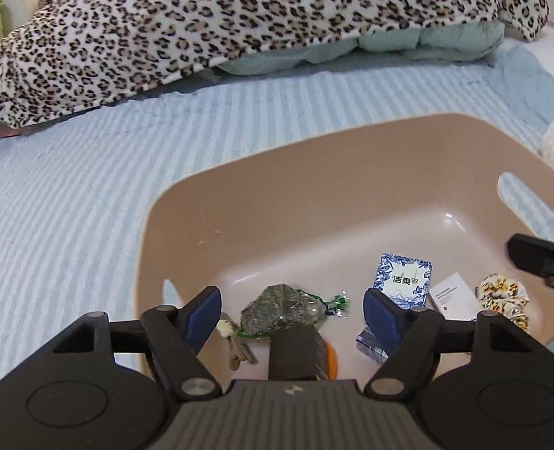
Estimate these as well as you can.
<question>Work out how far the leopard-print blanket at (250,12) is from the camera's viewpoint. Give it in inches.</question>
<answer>It's about 19.3 inches away.</answer>
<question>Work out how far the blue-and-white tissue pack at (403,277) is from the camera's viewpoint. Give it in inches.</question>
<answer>It's about 9.8 inches away.</answer>
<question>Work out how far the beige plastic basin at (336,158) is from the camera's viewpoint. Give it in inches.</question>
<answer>It's about 9.9 inches away.</answer>
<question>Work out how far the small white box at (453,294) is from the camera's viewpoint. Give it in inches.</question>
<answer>It's about 9.1 inches away.</answer>
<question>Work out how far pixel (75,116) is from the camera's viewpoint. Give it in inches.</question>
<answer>It's about 24.1 inches away.</answer>
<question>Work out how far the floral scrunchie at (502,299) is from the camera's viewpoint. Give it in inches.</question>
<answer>It's about 8.5 inches away.</answer>
